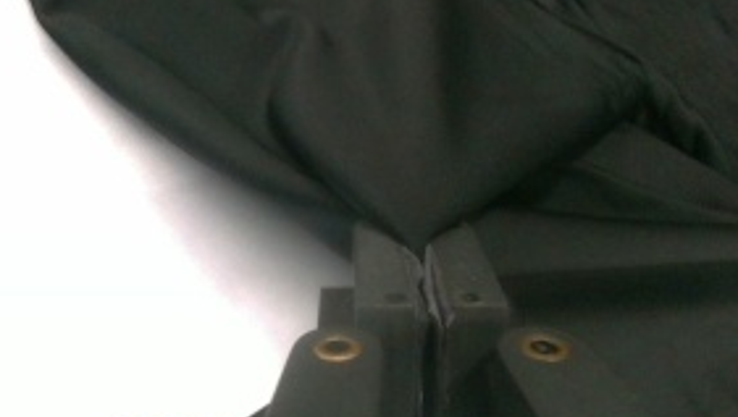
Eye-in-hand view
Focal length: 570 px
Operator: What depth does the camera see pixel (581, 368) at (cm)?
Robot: 6.9 centimetres
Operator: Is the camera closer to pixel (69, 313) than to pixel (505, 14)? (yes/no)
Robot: yes
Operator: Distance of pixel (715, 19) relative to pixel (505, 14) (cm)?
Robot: 13.5 centimetres
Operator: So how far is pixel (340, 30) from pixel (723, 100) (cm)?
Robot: 18.5 centimetres
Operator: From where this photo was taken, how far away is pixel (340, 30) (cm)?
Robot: 17.5 centimetres
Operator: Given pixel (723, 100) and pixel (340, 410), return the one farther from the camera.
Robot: pixel (723, 100)
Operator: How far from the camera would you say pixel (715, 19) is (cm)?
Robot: 27.9 centimetres
